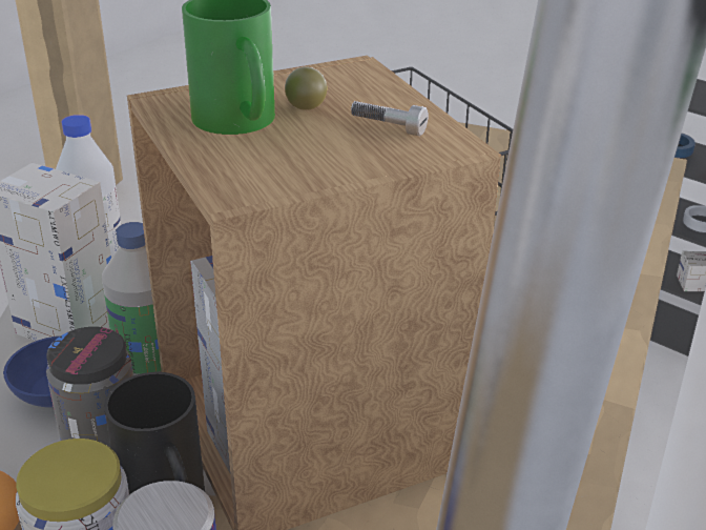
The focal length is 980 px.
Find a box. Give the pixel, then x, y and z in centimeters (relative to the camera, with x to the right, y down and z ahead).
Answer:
(50, 249), at (-30.1, -1.5, 97.8)

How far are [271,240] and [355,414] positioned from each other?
20.0 cm

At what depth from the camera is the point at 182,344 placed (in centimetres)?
97.9

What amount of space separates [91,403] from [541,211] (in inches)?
22.15

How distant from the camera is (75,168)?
3.510 ft

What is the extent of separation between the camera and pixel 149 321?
96.9 centimetres

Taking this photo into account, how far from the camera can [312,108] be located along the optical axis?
80.5 cm

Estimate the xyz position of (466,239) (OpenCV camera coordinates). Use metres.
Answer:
(0.090, -0.020, 0.769)

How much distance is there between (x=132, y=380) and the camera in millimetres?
845

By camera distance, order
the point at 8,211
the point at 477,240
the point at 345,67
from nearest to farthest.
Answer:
the point at 477,240, the point at 345,67, the point at 8,211

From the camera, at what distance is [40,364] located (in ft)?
3.338

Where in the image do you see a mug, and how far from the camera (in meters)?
[229, 64], 0.739 meters

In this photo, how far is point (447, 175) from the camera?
727 millimetres

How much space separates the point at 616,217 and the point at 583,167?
0.029 meters

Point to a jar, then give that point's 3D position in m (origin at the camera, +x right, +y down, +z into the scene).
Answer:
(85, 380), at (-0.235, 0.101, 0.861)

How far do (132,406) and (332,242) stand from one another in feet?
0.885

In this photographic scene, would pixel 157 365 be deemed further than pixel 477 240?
Yes

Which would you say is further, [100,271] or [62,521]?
[100,271]

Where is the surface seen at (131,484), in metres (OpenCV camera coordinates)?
(-0.187, 0.185, 0.827)

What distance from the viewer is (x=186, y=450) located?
2.699ft
